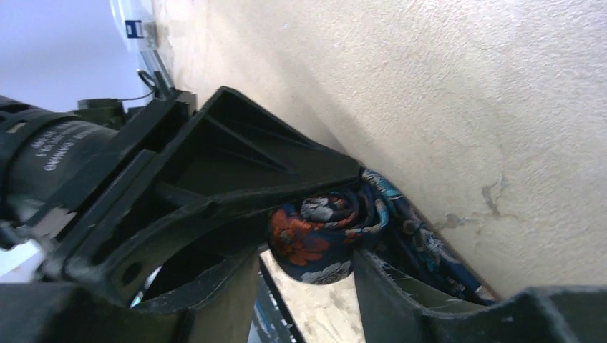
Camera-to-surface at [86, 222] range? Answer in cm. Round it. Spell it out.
Ten centimetres.
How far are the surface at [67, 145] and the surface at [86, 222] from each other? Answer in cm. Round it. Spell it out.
Five centimetres.
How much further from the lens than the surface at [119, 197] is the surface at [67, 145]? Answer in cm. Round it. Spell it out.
Two centimetres.
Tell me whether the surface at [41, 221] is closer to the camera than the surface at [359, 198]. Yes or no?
Yes.
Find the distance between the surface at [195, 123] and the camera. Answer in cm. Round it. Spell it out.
Thirteen centimetres.
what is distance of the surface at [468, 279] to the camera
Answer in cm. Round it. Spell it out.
Thirteen centimetres.
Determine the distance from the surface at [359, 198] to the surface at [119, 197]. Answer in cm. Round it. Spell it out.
Ten centimetres.
